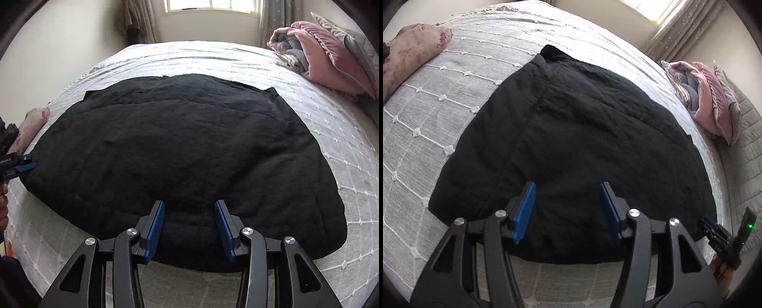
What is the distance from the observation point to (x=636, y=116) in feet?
0.791

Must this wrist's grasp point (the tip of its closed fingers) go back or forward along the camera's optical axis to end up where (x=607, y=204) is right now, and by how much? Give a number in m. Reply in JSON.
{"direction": "back", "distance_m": 0.038}

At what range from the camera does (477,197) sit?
103 mm

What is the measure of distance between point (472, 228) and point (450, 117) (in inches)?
6.14

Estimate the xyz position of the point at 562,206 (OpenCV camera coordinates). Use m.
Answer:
(-0.004, 0.052, 0.129)

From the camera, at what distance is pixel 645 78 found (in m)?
0.525

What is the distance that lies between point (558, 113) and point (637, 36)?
2306 mm

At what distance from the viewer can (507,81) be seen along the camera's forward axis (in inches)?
6.97

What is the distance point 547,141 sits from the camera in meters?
0.154

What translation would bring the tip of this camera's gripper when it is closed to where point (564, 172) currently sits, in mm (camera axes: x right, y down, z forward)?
(-2, -12, 16)

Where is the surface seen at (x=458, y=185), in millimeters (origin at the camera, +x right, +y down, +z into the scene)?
(-94, 31, 99)

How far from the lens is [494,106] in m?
0.151

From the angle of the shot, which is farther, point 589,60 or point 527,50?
point 589,60

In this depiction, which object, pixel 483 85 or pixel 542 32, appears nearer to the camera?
pixel 483 85

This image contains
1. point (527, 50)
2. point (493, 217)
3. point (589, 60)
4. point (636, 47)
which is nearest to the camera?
point (493, 217)

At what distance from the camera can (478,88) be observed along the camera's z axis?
18.1 centimetres

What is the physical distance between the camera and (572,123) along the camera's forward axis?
0.181 metres

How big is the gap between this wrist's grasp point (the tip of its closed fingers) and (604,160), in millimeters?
67

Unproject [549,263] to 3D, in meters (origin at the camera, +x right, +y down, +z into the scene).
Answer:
(-0.015, 0.102, 0.102)

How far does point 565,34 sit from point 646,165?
0.539 metres

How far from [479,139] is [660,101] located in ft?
1.950

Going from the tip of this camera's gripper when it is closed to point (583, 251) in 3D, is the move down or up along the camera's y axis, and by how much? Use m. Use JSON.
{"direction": "down", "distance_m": 0.062}

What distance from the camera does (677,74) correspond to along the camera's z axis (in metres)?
0.782

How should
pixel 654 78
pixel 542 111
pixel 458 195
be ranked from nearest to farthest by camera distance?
pixel 458 195
pixel 542 111
pixel 654 78

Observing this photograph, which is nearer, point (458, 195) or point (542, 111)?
point (458, 195)

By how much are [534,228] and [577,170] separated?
2.91 inches

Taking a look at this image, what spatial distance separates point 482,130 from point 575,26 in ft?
2.608
